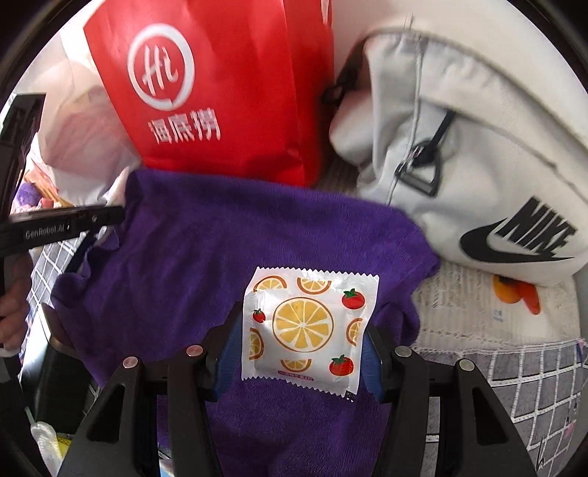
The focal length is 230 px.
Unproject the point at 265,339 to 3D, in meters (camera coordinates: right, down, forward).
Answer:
(-0.016, 0.043, 0.101)

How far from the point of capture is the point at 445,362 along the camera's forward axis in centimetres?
12.3

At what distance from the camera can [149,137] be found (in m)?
0.18

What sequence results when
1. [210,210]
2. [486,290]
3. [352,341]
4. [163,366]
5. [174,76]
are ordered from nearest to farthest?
[163,366] → [352,341] → [174,76] → [486,290] → [210,210]

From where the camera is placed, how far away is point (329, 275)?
0.343ft

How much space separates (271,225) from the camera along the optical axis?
0.637 feet

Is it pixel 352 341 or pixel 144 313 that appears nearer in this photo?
pixel 352 341

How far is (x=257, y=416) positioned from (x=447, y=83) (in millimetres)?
239

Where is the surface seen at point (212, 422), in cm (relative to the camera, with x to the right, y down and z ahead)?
(-5.9, 11.8, 11.3)

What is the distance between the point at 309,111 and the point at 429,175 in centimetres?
10.0

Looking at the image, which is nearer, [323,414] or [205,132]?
[323,414]

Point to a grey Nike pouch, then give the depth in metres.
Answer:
[478, 147], 0.096 metres

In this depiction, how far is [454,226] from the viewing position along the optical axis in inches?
5.34

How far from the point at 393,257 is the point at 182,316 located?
0.16 m

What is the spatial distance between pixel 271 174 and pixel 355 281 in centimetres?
12.5

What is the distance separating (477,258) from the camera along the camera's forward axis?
0.14m

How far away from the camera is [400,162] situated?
0.14m

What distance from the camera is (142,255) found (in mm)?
193
